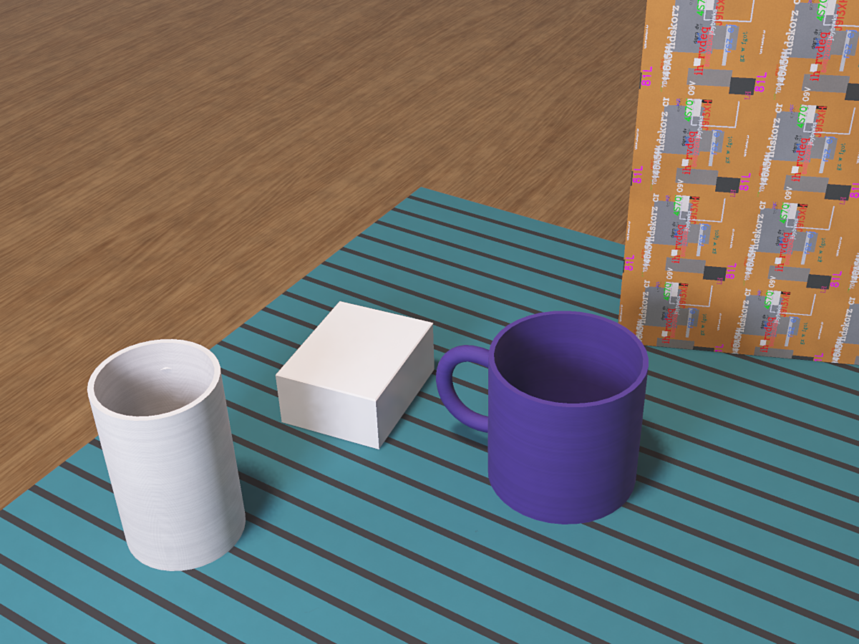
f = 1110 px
Operator: In this picture, how far from the camera is the box at 356,373?
Robot: 68.5 centimeters
Operator: Give me the range from the camera to the mug at 551,438.
Robot: 59.6 centimeters
Operator: What's the depth to the spot at pixel 637,166?
Robot: 68.9 centimeters
Operator: Are the camera and the spot at pixel 52,86 separated by more than 700 centimeters?
Robot: Nope
Operator: Judging by depth only, is the spot at pixel 681,637 nearer to the viewer than the spot at pixel 253,48?
Robot: Yep
Operator: Which has the lower depth value, the spot at pixel 144,61 or the spot at pixel 821,76?
Robot: The spot at pixel 821,76
